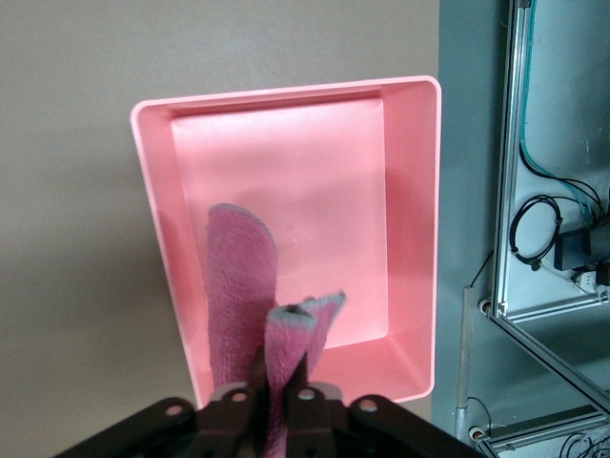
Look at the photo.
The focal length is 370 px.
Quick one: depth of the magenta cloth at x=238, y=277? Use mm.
190 mm
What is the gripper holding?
A pink cloth with grey edging
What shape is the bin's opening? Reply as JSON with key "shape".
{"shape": "rectangular"}
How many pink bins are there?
One
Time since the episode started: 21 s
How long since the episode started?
The episode started 21 seconds ago.
